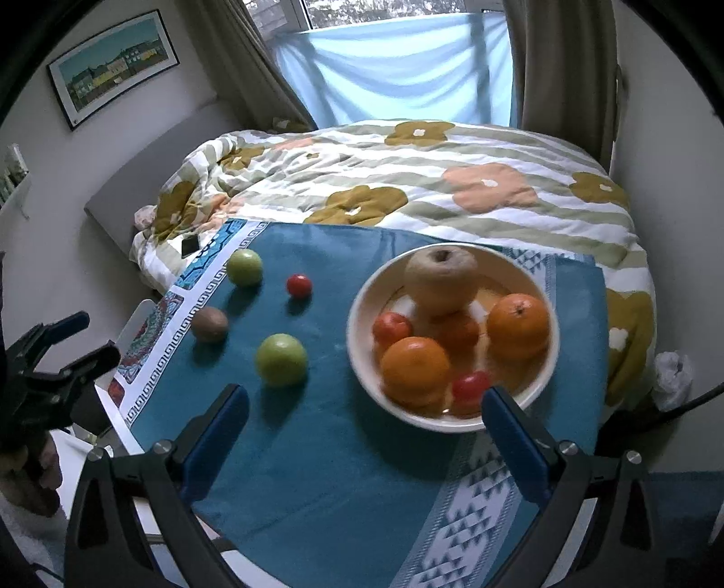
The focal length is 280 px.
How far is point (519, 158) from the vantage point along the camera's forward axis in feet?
2.392

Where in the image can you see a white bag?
(674, 380)

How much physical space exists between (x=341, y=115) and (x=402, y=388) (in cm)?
170.9

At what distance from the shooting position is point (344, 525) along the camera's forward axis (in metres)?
0.185

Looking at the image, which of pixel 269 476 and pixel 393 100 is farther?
pixel 393 100

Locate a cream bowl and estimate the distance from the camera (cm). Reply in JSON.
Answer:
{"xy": [362, 362], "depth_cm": 24.3}

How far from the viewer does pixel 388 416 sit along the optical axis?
238mm

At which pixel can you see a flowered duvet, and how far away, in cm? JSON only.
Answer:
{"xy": [407, 181], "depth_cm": 76.0}

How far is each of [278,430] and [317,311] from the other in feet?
0.470

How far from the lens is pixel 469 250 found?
28.7 cm

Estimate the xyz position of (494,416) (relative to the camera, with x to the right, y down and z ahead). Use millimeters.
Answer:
(51, 42, 93)

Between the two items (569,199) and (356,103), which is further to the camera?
(356,103)

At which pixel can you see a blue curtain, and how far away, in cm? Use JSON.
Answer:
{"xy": [398, 73], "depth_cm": 105.6}

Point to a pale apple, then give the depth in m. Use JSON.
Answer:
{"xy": [441, 281], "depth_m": 0.232}

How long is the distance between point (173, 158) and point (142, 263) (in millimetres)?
621

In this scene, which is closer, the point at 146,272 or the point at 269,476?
the point at 269,476

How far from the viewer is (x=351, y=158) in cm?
95.7

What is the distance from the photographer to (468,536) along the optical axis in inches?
6.20

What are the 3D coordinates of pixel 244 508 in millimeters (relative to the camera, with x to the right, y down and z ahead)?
(-116, 197, 203)

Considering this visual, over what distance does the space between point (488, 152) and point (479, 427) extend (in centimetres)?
93.7

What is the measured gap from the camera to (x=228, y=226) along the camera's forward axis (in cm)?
50.6

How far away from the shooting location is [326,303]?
0.330m

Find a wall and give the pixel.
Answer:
(670, 158)
